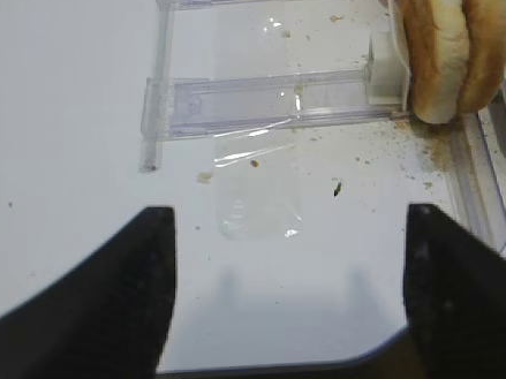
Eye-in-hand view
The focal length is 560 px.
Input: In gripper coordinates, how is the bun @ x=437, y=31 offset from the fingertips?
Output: Should be 6.8 cm right, 1.2 cm up and 14.5 cm forward.
